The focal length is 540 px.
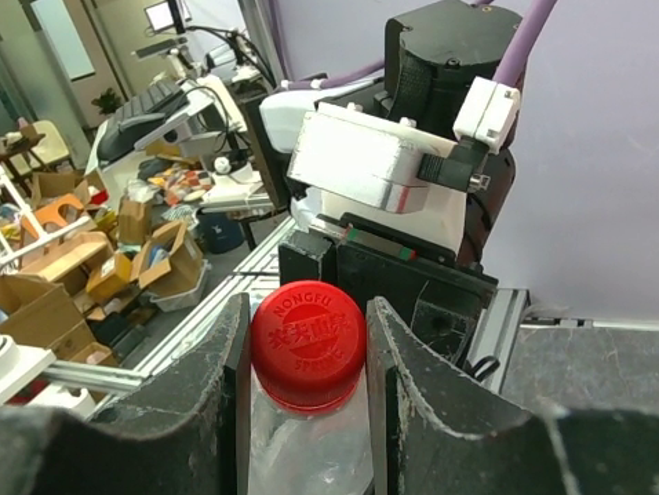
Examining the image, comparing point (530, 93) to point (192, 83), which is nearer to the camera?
point (530, 93)

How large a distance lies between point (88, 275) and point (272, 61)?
2.30 m

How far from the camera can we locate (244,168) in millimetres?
1465

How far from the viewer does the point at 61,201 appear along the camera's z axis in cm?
280.6

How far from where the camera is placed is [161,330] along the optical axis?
264.0 cm

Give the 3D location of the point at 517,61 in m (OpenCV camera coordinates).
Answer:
(0.060, -0.059, 0.172)

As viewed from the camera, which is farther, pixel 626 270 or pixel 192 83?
pixel 192 83

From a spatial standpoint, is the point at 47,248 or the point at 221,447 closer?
the point at 221,447

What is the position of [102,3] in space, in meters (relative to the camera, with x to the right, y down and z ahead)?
(-1.986, -2.135, 4.643)

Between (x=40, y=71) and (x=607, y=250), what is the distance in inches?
217.30

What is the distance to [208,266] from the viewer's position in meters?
2.98

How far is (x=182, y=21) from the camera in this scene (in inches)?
24.85

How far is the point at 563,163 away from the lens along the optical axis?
0.68 metres

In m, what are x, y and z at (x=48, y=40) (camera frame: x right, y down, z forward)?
(-2.606, -1.919, 4.916)

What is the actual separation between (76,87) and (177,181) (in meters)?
1.68

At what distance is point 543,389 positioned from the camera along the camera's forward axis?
622mm

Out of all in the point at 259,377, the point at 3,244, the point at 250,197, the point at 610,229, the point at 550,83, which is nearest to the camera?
the point at 259,377

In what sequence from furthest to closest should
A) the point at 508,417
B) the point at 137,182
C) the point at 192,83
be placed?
the point at 137,182 → the point at 192,83 → the point at 508,417

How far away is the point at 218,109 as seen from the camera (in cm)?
80.6

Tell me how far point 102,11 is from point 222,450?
5.43m

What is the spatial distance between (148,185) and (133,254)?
3.350ft

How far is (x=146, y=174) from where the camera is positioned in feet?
14.96

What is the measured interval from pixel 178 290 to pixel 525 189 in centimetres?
226.1
